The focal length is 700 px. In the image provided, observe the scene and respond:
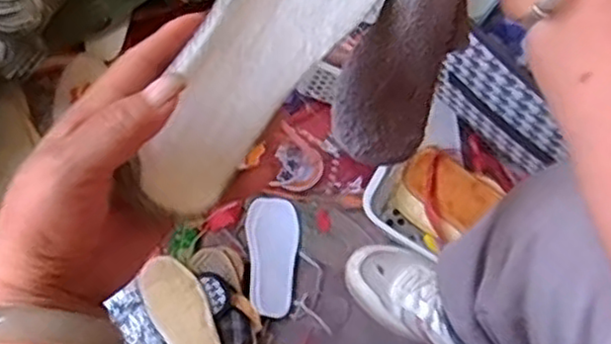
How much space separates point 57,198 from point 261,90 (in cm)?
11.7

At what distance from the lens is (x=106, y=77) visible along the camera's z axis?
316 millimetres

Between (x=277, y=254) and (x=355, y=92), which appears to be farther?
(x=277, y=254)

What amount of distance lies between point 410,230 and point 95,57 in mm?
476

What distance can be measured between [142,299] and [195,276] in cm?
6.4

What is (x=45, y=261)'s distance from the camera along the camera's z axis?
28.1 cm

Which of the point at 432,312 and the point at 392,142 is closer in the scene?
the point at 392,142

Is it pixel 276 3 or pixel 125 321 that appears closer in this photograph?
pixel 276 3

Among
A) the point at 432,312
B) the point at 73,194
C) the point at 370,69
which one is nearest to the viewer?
the point at 73,194

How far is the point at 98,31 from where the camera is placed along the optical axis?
92.5cm

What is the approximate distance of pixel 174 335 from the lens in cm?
77.5

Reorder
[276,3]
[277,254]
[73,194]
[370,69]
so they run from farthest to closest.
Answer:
[277,254] > [370,69] > [276,3] > [73,194]

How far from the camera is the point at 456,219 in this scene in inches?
32.64

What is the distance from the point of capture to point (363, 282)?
824mm

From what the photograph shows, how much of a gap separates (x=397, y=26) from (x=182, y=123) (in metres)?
0.128

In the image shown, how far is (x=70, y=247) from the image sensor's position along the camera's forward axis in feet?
0.926

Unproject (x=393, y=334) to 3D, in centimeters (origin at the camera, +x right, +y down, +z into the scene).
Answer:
(10.2, 18.9, 83.5)

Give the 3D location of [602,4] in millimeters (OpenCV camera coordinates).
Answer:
(139, -79, 330)

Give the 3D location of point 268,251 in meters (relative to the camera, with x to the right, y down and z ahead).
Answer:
(-0.047, 0.097, 0.863)

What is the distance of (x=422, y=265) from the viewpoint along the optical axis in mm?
813

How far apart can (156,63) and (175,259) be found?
52.3 centimetres

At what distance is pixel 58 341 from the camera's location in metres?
0.282

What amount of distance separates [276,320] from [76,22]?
1.546ft
